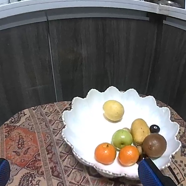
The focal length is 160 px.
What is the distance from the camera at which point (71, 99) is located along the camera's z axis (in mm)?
619

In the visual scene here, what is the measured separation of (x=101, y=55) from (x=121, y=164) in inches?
15.47

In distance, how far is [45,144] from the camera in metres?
0.36

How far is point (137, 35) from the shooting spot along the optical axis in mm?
585

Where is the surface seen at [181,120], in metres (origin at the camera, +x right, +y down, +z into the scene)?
(0.292, 0.078, 0.450)

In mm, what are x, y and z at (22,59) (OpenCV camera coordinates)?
(-224, -115, 464)

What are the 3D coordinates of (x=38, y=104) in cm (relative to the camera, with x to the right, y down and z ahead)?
(-20.9, 4.3, 57.2)

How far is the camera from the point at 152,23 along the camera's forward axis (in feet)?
1.91

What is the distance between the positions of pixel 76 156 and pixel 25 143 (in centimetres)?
16.9

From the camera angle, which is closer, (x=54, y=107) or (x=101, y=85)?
(x=54, y=107)

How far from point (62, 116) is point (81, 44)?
28.2 centimetres

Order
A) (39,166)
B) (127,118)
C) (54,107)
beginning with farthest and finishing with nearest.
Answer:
(54,107) > (127,118) > (39,166)

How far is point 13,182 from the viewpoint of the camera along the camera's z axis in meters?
0.26

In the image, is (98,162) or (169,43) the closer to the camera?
(98,162)

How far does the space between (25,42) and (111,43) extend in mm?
302

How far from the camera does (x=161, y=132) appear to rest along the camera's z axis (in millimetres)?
372

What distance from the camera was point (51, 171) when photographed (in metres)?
0.29

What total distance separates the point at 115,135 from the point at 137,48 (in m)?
0.42

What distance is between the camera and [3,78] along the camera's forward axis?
46.5cm

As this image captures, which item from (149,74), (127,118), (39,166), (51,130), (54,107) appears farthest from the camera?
(149,74)

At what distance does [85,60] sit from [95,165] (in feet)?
1.28

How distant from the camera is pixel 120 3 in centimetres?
47.2

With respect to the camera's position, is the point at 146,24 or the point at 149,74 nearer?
the point at 146,24
